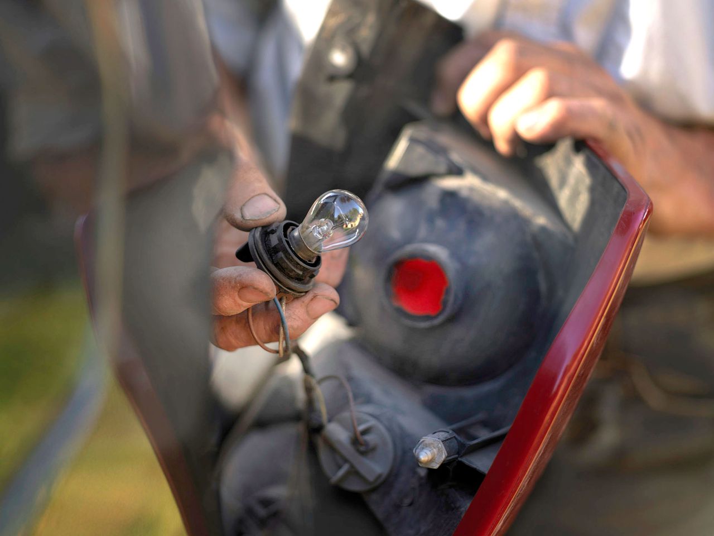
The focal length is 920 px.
[request] Work out how far the bulb socket at pixel 280,258 is from the camera's viewpoint. [mm]
[reply] The camera is 420 mm from the bulb socket at pixel 280,258.
